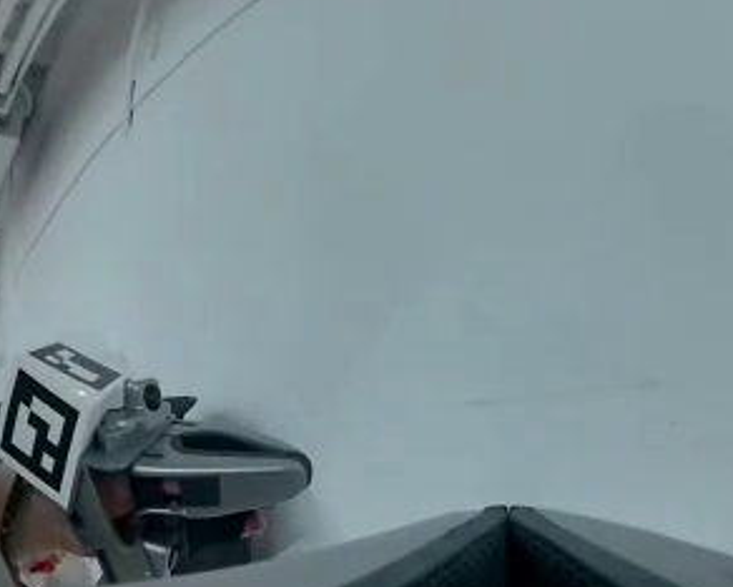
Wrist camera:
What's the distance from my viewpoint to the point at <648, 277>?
Depth: 45 centimeters.
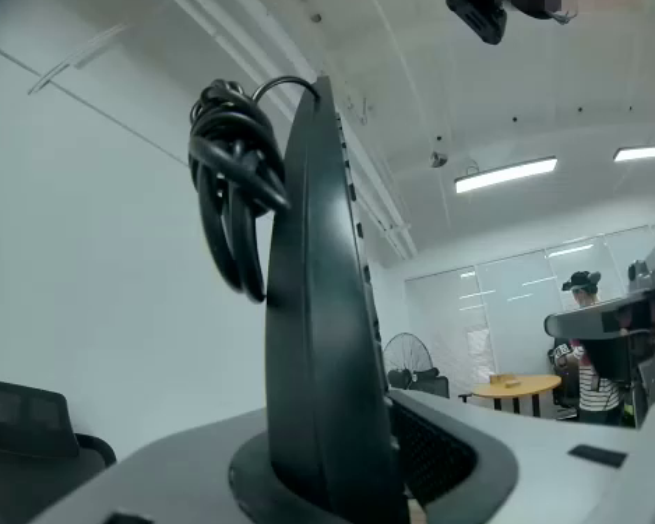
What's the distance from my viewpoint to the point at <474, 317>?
Depth: 233 centimeters.
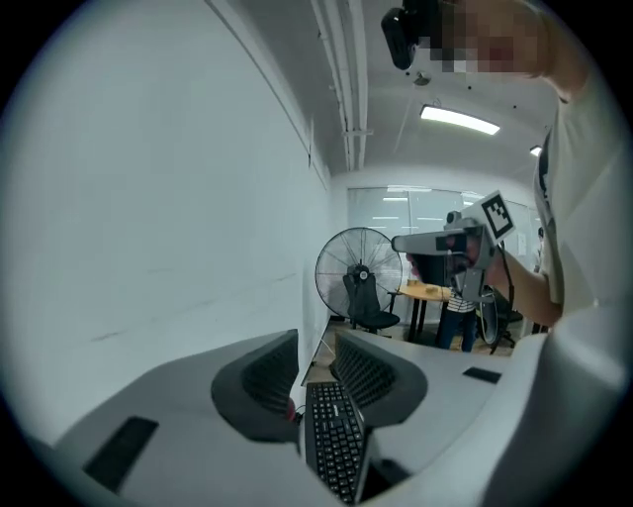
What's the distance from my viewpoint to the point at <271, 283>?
Depth: 75 centimeters.
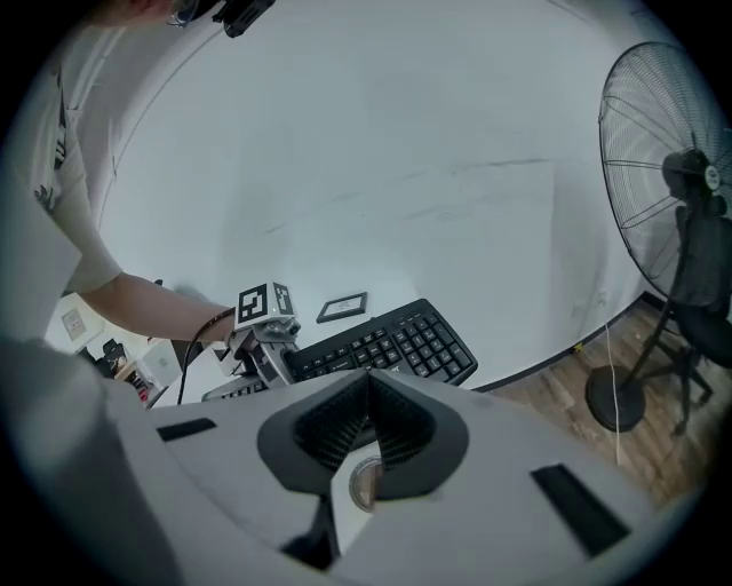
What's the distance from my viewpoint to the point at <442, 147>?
Depth: 39 centimeters.
